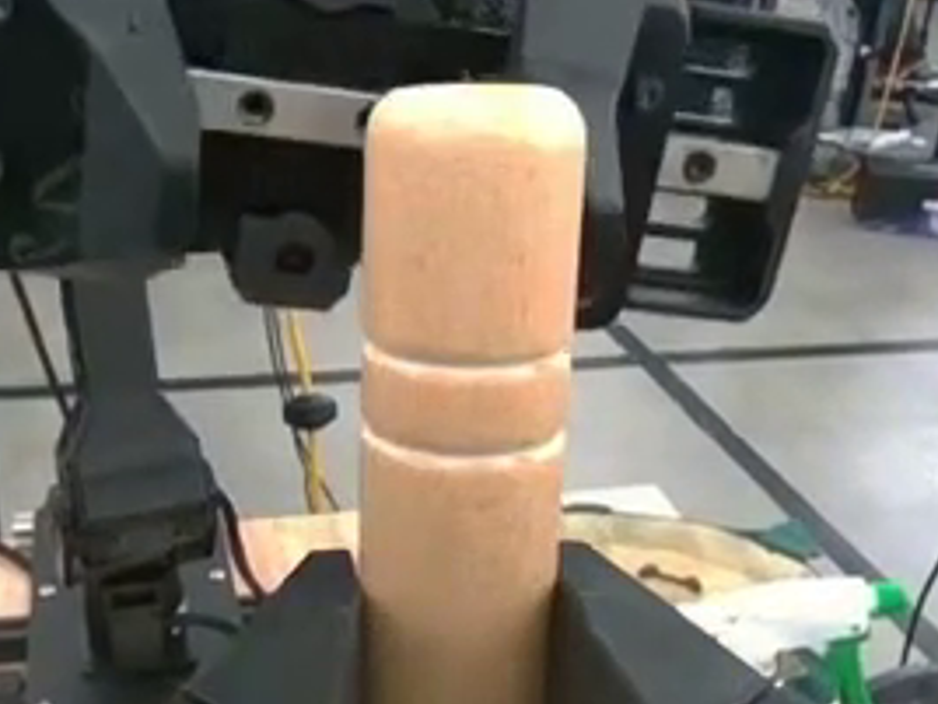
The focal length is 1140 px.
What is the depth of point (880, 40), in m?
4.650
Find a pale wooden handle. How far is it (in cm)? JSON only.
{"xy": [474, 155], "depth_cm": 7.9}
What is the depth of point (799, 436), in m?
2.771
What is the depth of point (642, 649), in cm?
8.1
